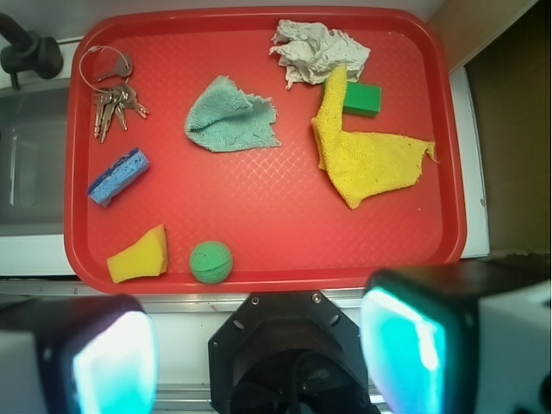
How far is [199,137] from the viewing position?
0.954 feet

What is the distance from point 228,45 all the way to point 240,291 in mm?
264

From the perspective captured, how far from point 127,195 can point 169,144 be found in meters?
0.07

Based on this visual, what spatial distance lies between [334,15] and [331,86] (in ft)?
0.34

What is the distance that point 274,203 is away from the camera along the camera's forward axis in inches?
11.51

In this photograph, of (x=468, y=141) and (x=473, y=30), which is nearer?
(x=473, y=30)

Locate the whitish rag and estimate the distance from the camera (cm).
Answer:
[316,51], 28.4 cm

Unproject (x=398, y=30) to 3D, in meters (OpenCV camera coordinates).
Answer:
(0.156, -0.207, 0.310)

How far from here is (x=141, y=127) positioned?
0.30 meters

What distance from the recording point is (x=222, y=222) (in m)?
0.29

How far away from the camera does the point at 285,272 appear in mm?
284

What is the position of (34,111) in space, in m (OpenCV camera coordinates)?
(-0.258, -0.113, 0.301)

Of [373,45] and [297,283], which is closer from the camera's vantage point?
[297,283]

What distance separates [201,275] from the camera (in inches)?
10.38

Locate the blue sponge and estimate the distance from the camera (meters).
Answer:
(117, 175), 0.275 meters

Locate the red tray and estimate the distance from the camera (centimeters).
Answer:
(260, 233), 29.0 centimeters

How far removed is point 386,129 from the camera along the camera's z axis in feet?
0.99

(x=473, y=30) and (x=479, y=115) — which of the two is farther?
(x=479, y=115)

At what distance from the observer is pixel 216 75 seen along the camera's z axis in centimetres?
30.5

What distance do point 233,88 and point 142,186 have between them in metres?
0.14
